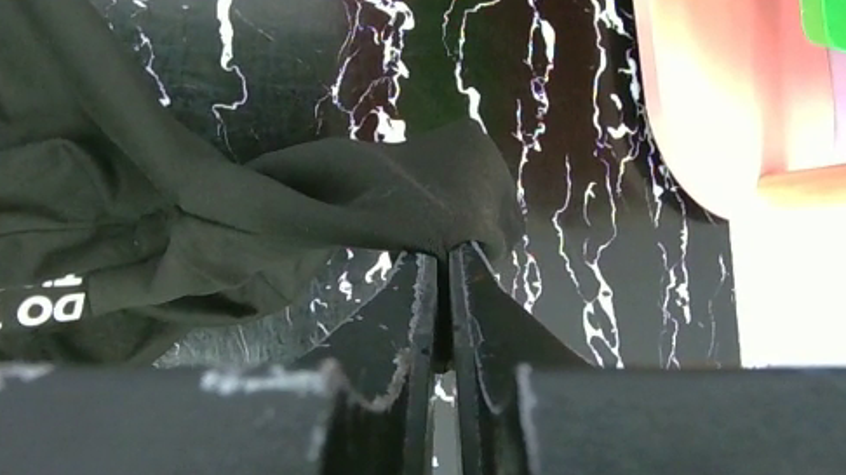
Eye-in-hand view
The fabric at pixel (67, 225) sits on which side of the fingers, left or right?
Compared with the jaws, the fabric at pixel (67, 225) is off to the left.
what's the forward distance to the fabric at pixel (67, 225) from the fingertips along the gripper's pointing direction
The approach depth from the fingertips to the fabric at pixel (67, 225) is about 0.080 metres.
